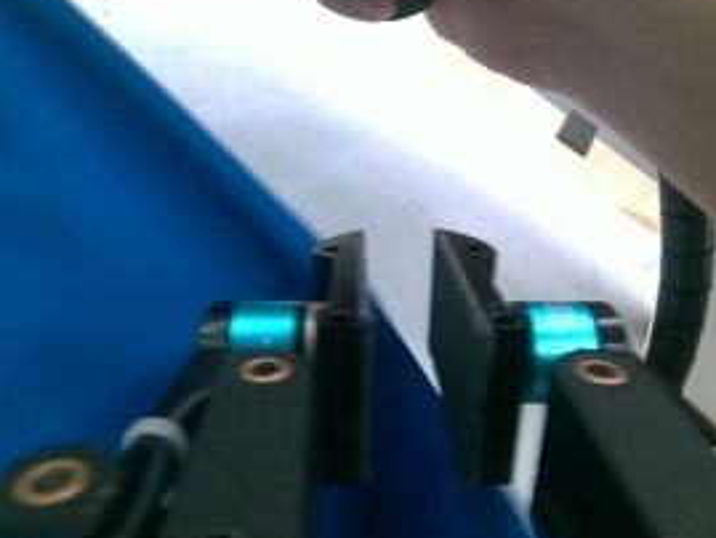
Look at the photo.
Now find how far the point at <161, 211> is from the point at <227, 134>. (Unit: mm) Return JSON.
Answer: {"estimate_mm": 60}
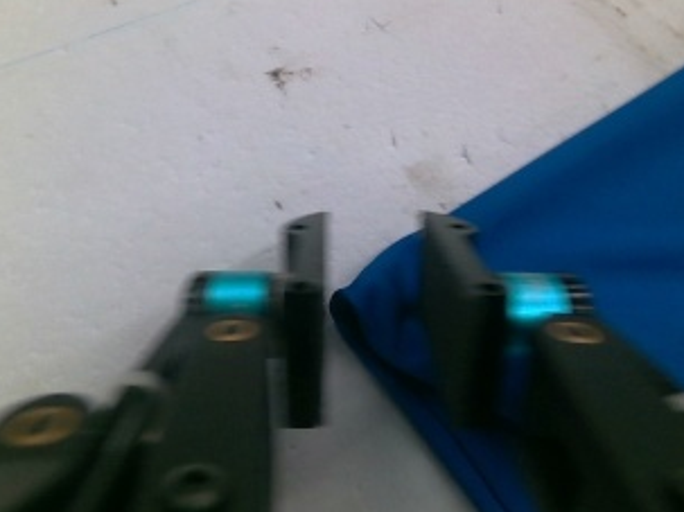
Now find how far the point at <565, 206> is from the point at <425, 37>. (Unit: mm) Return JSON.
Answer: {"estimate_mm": 75}
